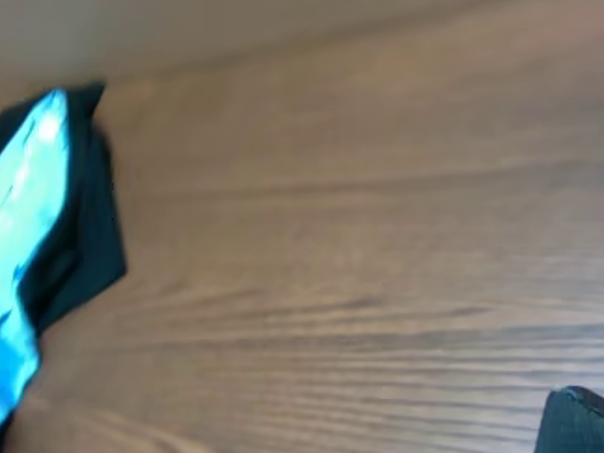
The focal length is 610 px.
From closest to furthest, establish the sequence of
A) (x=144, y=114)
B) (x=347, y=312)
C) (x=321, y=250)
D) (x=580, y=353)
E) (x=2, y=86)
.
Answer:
1. (x=580, y=353)
2. (x=347, y=312)
3. (x=321, y=250)
4. (x=144, y=114)
5. (x=2, y=86)

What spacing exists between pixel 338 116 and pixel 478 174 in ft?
0.464

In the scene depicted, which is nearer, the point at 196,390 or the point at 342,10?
the point at 196,390

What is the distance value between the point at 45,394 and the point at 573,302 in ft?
1.479

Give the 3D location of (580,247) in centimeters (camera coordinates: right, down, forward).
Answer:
(16.0, 1.1, 36.1)

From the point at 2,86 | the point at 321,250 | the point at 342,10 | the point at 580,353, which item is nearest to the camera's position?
the point at 580,353

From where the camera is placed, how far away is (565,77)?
415mm

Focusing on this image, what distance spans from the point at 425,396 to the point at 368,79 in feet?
0.875

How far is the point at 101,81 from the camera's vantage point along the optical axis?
745 millimetres

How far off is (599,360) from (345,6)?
0.344 m

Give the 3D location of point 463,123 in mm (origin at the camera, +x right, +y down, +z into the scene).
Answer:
(115, -74, 443)

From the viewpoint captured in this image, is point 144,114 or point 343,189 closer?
point 343,189

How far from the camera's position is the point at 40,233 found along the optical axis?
2.069 feet

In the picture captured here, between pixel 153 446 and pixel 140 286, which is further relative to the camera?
pixel 140 286

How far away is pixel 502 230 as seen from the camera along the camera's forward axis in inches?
15.40

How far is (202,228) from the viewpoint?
0.539m

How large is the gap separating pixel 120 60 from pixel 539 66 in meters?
0.462

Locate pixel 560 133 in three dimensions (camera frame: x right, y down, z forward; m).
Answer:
(0.166, -0.061, 0.400)

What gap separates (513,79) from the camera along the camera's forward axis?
1.432ft

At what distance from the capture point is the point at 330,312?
431mm

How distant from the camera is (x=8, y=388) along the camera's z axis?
0.567 m

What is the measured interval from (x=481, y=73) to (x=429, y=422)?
0.826 feet

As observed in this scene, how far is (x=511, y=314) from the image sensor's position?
0.366 metres
